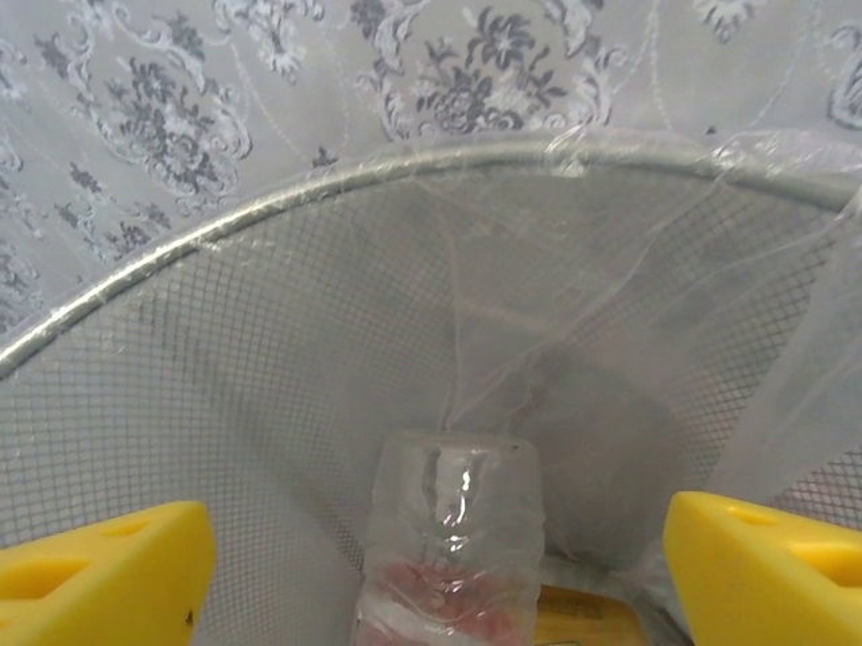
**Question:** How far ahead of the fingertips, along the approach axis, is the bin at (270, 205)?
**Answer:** 3.4 inches

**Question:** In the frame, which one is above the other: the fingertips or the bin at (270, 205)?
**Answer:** the bin at (270, 205)

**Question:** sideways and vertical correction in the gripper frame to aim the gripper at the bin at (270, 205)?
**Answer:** left by 1.9 inches; up by 1.5 inches

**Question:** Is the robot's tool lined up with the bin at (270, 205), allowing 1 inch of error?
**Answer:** nope

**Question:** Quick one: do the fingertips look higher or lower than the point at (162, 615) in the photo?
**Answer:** higher

